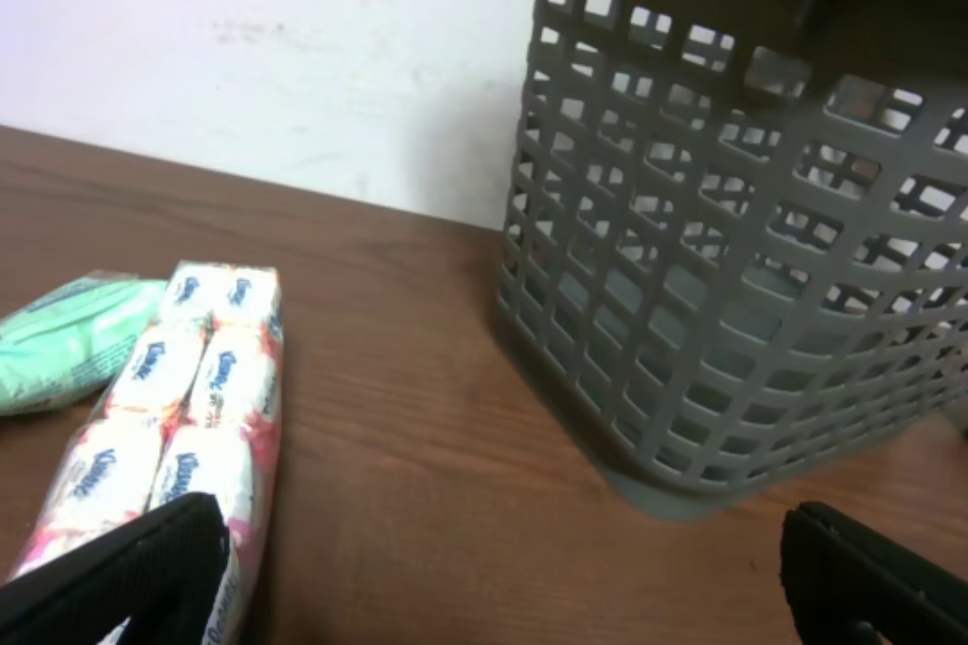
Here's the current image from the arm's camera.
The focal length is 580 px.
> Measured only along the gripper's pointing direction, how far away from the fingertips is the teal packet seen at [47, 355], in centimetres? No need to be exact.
Around 16 centimetres to go.
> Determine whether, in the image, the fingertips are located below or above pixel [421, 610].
The fingertips appear above pixel [421, 610] in the image.
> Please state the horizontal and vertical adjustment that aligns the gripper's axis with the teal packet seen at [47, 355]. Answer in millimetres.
The gripper should go 214 millimetres left and 61 millimetres down.
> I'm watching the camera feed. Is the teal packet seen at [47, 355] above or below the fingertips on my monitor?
The teal packet seen at [47, 355] appears above the fingertips in the picture.
